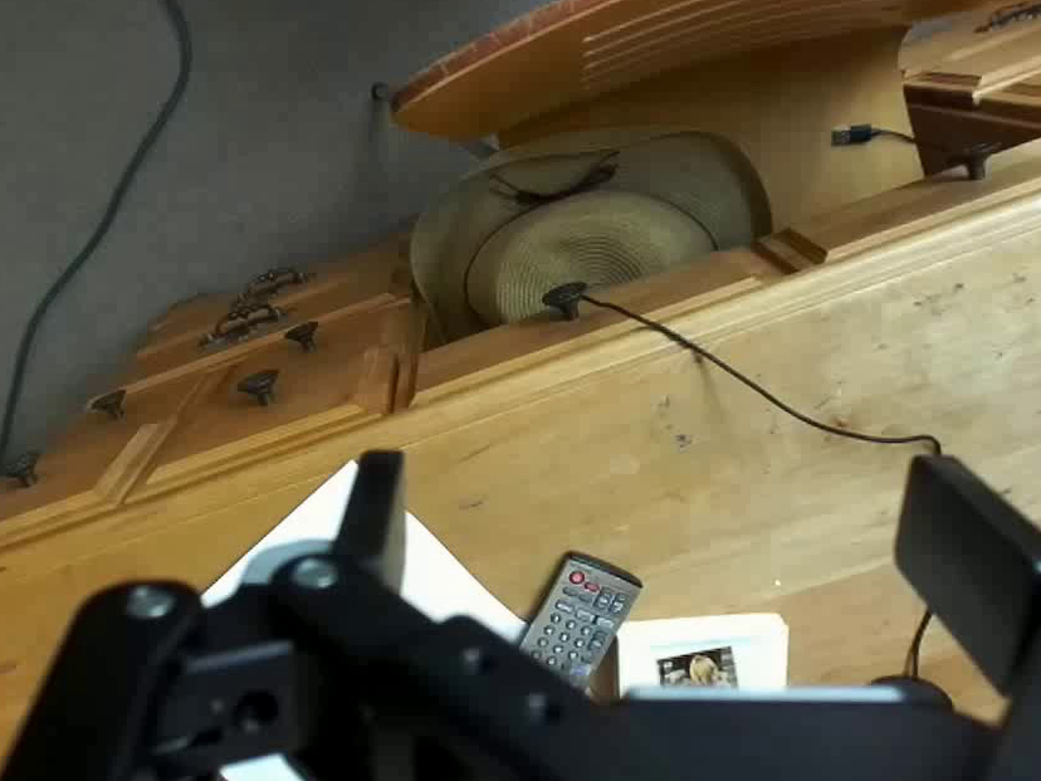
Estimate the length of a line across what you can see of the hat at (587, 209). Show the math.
Real span ~ 32.1 cm
Opposite edges: (413, 267), (745, 157)
Apparent span = sqrt((745 - 413)**2 + (267 - 157)**2) = 350 px
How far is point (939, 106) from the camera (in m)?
0.840
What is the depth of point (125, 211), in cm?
122.0
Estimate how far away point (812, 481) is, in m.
0.548
